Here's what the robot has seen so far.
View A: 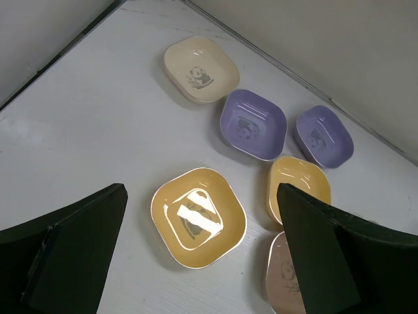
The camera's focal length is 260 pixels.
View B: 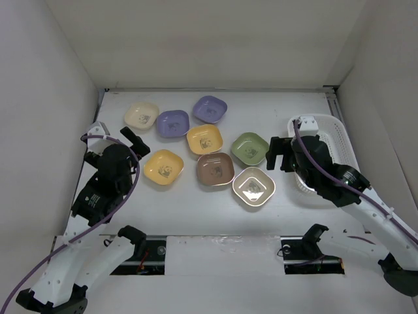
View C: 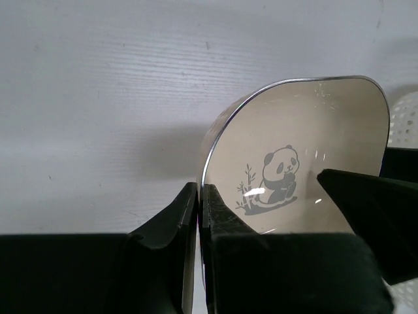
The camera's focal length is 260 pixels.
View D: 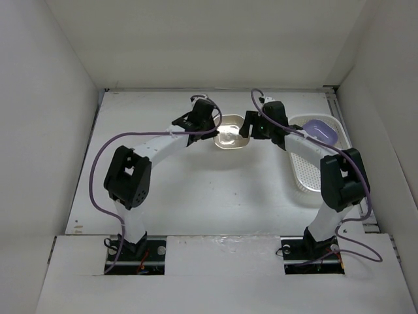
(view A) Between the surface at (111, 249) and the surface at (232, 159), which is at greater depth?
the surface at (232, 159)
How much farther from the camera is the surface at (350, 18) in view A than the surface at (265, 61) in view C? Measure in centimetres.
24.1 cm
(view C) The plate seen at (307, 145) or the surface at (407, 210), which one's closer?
the surface at (407, 210)
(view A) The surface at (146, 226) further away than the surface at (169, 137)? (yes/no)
no
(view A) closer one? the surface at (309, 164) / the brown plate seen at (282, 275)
the brown plate seen at (282, 275)
